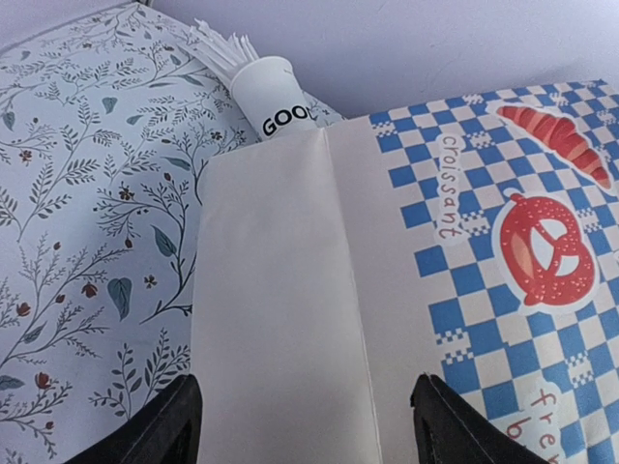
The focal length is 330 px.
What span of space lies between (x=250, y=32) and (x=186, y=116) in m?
0.281

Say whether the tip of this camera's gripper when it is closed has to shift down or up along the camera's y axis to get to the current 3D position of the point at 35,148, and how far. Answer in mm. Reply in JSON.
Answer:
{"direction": "up", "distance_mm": 127}

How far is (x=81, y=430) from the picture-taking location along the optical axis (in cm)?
15.1

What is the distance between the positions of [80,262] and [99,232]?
0.103ft

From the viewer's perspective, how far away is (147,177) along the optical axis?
11.31 inches

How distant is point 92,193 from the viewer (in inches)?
9.76

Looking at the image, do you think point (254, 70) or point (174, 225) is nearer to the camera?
point (174, 225)

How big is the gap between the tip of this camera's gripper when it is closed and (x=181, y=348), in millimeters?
163

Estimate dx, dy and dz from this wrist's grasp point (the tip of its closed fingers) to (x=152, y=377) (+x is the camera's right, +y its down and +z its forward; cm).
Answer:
(-10.9, 5.4, 10.5)

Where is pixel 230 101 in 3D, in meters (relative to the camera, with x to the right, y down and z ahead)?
(-0.103, -0.169, 0.416)

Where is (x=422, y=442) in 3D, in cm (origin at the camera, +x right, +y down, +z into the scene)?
(3.5, 6.6, 8.2)

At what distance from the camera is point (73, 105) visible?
0.925 ft

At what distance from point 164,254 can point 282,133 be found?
0.183 meters

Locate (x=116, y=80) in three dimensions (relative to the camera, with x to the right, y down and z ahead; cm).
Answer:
(-23.4, -18.1, 33.3)

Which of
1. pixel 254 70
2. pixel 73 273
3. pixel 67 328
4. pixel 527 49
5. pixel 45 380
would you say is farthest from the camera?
pixel 527 49

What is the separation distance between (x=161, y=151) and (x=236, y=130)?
0.349 feet

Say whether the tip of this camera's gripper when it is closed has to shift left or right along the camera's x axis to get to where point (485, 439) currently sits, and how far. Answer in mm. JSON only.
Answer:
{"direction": "right", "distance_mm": 39}

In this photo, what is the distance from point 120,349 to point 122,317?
0.024m

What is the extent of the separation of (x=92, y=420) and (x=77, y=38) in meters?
0.474

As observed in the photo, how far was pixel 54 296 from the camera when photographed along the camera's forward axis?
7.44 inches

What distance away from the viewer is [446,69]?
1.637 ft

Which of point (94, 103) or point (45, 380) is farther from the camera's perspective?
point (94, 103)

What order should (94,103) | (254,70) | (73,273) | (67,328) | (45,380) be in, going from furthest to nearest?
1. (254,70)
2. (94,103)
3. (73,273)
4. (67,328)
5. (45,380)

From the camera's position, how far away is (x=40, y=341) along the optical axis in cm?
16.6

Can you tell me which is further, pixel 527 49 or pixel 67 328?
pixel 527 49

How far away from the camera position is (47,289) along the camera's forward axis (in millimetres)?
188

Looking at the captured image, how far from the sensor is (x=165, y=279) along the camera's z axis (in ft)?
0.804
